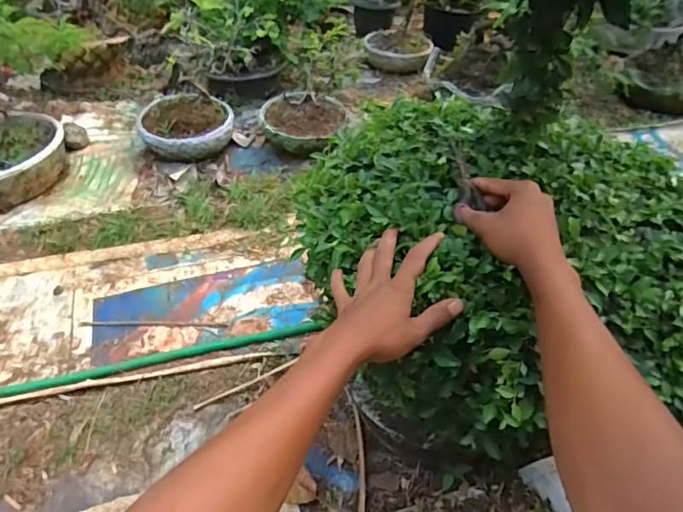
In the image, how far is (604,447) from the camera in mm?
288

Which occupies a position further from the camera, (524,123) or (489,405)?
(524,123)

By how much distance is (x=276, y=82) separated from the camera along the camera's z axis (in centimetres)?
163.2

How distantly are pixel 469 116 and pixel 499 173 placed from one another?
0.548 feet

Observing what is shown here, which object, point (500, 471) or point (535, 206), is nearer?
point (535, 206)

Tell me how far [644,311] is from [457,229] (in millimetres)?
191

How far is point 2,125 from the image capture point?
3.932 feet

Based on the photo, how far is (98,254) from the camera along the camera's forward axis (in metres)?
1.10

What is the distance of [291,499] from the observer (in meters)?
0.69

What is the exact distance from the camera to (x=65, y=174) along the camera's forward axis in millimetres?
1285

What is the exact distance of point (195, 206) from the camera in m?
1.22

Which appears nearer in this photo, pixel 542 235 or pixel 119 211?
pixel 542 235

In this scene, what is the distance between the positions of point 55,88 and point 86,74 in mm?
110

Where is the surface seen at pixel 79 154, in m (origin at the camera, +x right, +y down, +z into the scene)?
(-0.735, -0.284, 1.359)

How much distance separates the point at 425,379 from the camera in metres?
0.52

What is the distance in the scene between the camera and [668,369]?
471 mm

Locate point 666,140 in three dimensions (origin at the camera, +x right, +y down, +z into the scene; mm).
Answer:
(943, -336, 1480)

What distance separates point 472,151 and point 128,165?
1062 millimetres

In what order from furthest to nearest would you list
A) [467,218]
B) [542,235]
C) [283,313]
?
[283,313] > [467,218] > [542,235]

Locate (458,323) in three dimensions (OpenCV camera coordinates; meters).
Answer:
(0.113, 0.066, 0.479)

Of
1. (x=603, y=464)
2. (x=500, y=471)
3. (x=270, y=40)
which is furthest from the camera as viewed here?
(x=270, y=40)

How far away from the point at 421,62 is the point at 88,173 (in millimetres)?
1102

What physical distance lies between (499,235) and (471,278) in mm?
49
